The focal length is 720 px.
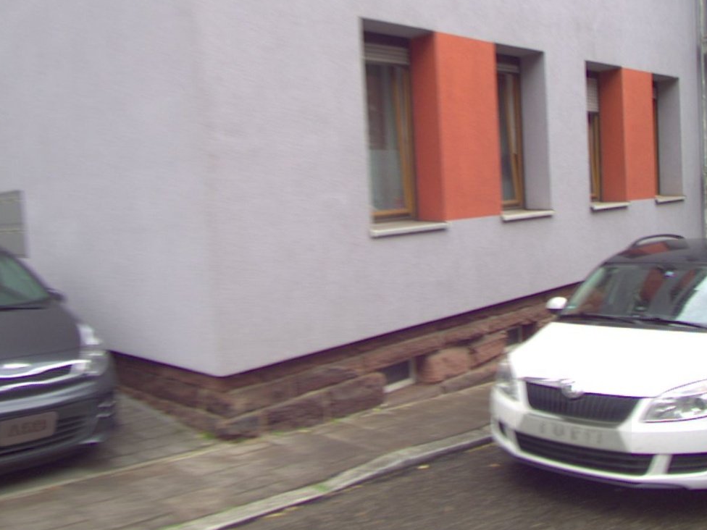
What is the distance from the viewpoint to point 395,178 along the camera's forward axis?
7.43 m

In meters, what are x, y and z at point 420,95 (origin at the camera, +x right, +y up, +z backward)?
(0.67, 1.61, -7.08)

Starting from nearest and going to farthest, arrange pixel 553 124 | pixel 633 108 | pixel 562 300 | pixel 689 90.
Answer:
pixel 562 300 → pixel 553 124 → pixel 633 108 → pixel 689 90

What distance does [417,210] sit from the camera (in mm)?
7231

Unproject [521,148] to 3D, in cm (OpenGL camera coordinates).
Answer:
(200, 134, -856)

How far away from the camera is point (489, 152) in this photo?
746 cm

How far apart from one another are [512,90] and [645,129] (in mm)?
2683

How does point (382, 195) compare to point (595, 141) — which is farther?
point (595, 141)

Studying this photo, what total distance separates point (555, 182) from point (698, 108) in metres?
4.66

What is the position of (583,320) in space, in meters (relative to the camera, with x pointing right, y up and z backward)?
(1.63, -0.37, -5.11)

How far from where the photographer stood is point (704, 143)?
11.7 m

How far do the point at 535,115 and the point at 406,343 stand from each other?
131 inches

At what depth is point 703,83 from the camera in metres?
11.7

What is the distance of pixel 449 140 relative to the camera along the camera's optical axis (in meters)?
6.99

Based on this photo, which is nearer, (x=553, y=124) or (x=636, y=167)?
(x=553, y=124)

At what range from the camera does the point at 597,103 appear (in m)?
9.82

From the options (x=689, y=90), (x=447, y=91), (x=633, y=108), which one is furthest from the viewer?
(x=689, y=90)

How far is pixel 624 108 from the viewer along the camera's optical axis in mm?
9713

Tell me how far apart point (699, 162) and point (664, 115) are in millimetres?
1093

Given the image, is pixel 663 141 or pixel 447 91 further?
pixel 663 141

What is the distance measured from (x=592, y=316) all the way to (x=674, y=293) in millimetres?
1538

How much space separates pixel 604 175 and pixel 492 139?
3215mm

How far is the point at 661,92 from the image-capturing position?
11.3m
